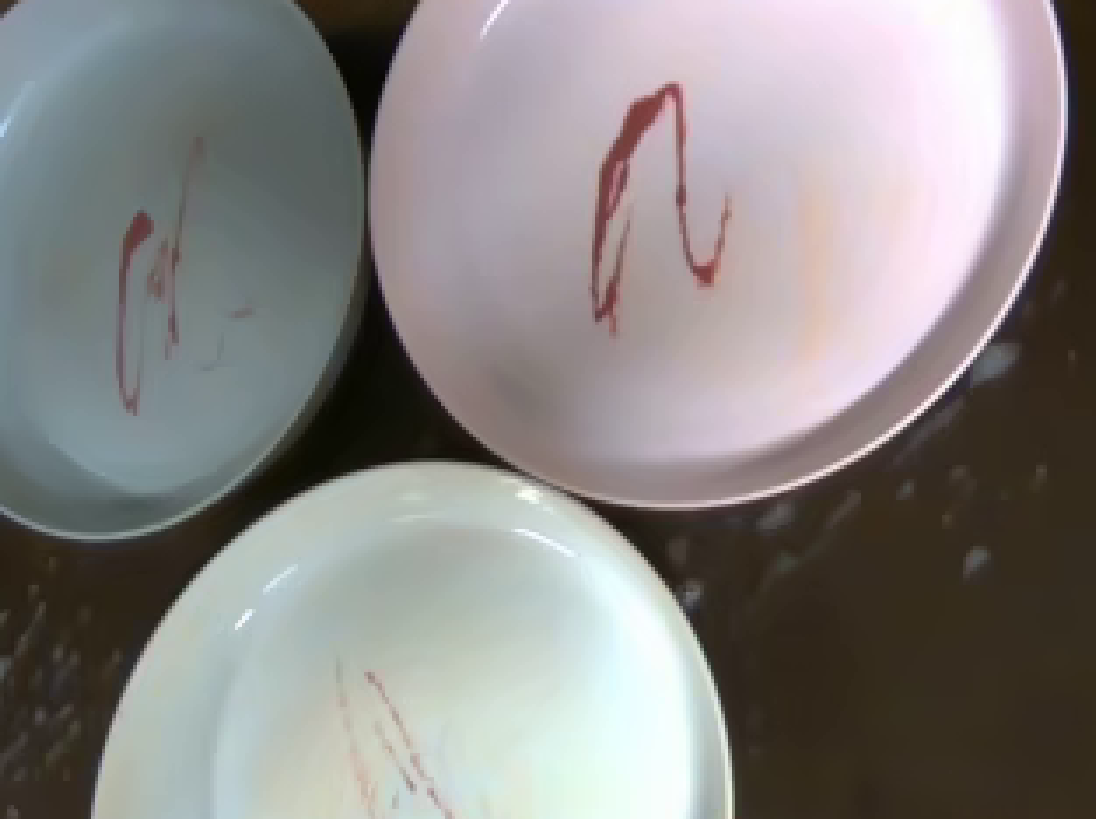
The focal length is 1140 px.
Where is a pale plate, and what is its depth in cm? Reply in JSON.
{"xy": [723, 117], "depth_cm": 31.2}
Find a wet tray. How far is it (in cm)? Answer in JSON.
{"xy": [971, 610], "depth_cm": 28.2}
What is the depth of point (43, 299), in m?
0.390
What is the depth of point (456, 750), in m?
0.316
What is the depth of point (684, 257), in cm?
31.3
